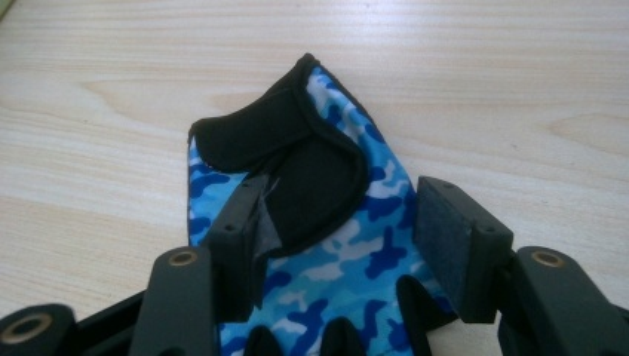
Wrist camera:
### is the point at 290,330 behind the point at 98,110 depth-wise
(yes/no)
No

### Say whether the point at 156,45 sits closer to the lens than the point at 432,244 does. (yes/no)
No

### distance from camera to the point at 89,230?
14.2 centimetres

